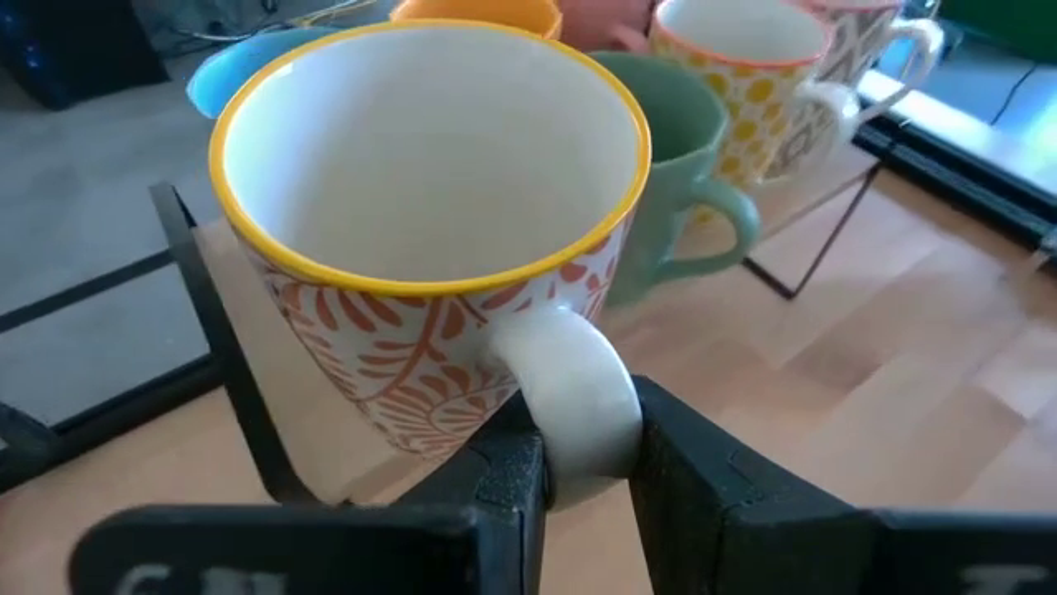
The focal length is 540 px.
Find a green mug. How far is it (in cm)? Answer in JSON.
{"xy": [687, 118], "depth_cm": 24.0}
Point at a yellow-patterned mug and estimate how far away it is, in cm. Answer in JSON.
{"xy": [750, 43], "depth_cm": 25.9}
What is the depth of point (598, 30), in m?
0.303
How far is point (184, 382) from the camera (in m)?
0.410
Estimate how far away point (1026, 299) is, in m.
0.483
